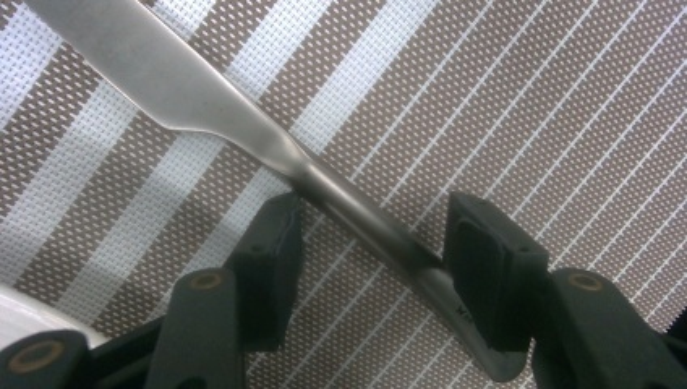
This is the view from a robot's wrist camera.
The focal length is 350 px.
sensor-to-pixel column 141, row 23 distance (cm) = 9.3
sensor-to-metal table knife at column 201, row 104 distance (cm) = 9.8
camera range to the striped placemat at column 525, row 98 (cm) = 11.6
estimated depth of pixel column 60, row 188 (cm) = 9.8
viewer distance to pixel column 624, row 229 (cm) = 13.4
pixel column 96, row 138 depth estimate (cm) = 9.7
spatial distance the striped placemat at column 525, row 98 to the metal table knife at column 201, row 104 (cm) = 10.2
